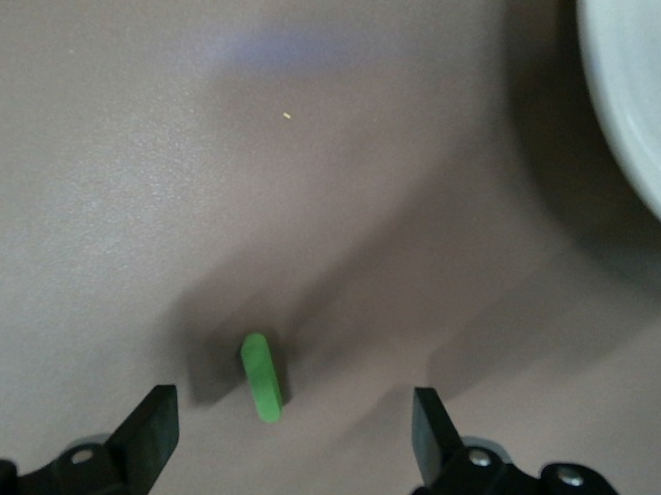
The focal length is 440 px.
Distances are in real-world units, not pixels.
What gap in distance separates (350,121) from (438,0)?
0.043 meters

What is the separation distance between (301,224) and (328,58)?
5.2 cm

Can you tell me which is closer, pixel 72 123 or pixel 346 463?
pixel 72 123

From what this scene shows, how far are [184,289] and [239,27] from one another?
8.6 centimetres

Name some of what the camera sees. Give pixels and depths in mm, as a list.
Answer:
- beige plate (639, 84): 123 mm

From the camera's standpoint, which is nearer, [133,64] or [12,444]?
[133,64]

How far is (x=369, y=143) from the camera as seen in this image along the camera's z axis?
0.137 metres

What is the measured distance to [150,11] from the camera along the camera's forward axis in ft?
0.408

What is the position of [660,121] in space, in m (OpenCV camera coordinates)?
(0.097, -0.037, 0.127)

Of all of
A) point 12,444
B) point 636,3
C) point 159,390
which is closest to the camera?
point 636,3

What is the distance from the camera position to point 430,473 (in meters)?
0.124

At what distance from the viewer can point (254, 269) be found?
0.148 meters

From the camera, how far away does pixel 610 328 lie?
6.15 inches

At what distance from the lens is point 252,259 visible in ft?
0.481

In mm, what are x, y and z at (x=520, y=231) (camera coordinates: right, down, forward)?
(64, -5, 145)

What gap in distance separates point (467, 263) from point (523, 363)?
4.6 centimetres

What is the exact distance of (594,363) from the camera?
16.0 cm

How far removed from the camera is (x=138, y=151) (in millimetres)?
136
